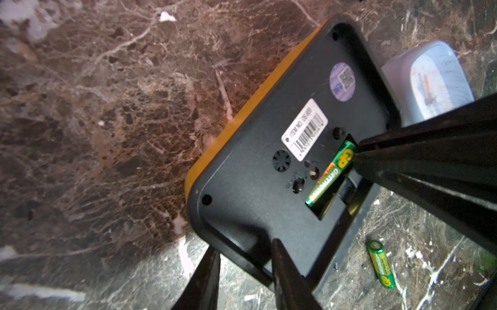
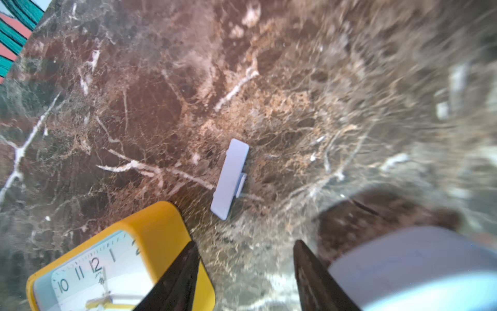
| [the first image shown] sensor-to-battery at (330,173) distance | 10.8 cm |
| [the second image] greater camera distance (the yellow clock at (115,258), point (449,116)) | the yellow clock at (115,258) |
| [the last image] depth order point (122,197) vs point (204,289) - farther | point (122,197) |
